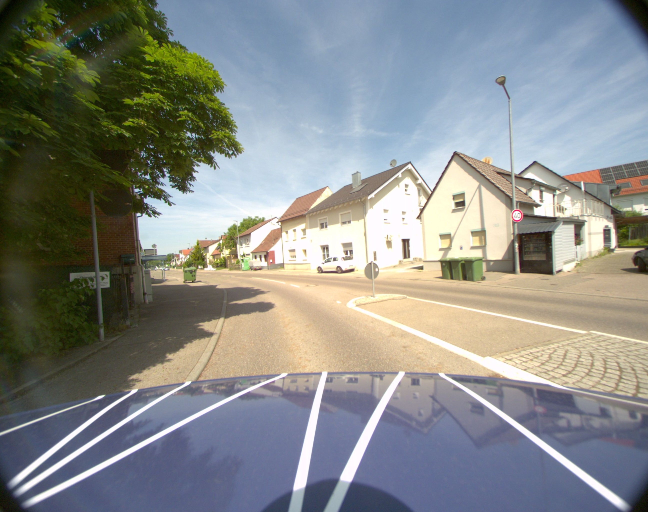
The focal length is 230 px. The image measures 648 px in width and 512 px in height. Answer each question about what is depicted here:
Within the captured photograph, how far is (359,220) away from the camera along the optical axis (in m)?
19.3

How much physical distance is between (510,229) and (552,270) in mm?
2668

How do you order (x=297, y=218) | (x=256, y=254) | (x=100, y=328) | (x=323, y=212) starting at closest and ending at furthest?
(x=100, y=328) → (x=323, y=212) → (x=297, y=218) → (x=256, y=254)

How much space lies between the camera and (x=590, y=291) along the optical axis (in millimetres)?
7350

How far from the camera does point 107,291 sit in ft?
17.2

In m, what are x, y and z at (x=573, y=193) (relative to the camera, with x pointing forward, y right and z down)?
(17.76, 19.39, -5.03)

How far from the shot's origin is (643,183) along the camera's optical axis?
2919cm

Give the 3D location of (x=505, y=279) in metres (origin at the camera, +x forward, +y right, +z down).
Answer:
(10.54, 8.34, 0.97)

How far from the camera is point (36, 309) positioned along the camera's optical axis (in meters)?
3.86

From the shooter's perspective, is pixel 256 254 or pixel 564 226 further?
pixel 256 254

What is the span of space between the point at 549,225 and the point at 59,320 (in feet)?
54.1

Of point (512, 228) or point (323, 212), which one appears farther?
point (323, 212)

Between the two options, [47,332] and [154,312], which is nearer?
[47,332]

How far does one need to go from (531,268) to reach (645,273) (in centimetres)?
374

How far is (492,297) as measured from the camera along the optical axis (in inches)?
307

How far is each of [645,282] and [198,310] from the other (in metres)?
15.7

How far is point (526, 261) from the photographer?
1080 centimetres

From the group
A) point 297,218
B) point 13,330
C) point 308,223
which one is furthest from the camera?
point 297,218

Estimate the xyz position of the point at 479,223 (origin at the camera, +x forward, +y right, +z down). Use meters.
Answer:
(12.74, 8.62, -1.93)

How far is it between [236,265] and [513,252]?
41364mm

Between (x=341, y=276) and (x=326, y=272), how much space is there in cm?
491

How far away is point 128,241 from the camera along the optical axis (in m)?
8.48

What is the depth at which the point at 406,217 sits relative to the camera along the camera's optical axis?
22.2 metres
